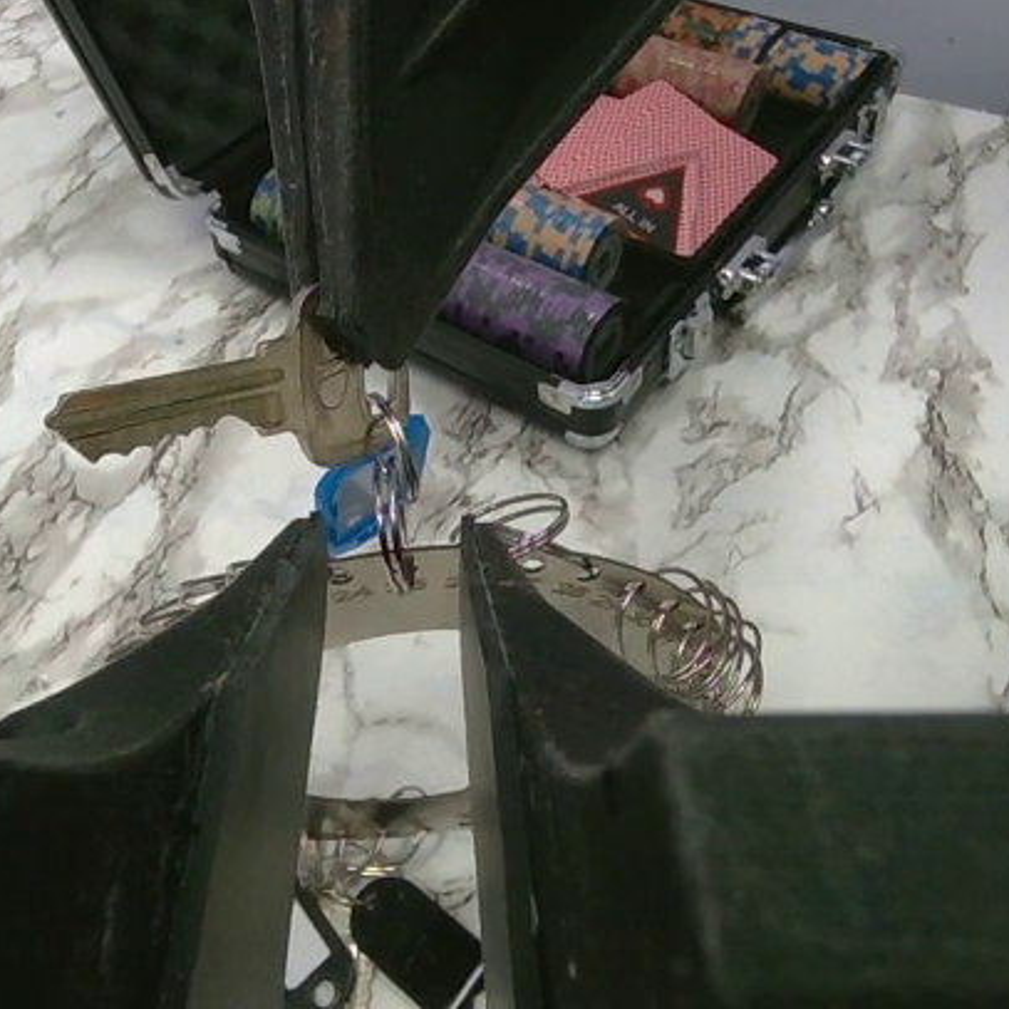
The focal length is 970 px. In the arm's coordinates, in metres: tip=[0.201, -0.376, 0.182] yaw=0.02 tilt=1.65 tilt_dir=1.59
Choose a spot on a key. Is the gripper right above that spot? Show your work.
Key: at (296, 387)
Going straight down, the gripper lands at: (448, 909)
Gap right in the image: about -0.010 m
Gap up in the image: about 0.003 m
Image right, in the arm's axes = (cos(yaw), sin(yaw)) = (cos(0.02), sin(0.02)) = (1.000, 0.020)
Image up, in the arm's axes = (-sin(yaw), cos(yaw)) = (-0.020, 1.000)
Move = gap right * image right + gap up * image up = -0.010 * (1.000, 0.020) + 0.003 * (-0.020, 1.000) = (-0.010, 0.003) m
Target = tip + move = (0.201, -0.376) + (-0.010, 0.003) = (0.191, -0.373) m
Distance to move = sqrt((-0.010)^2 + 0.003^2) = 0.010 m
Lined up (within 0.02 m)? 0.010 < 0.02, so yes
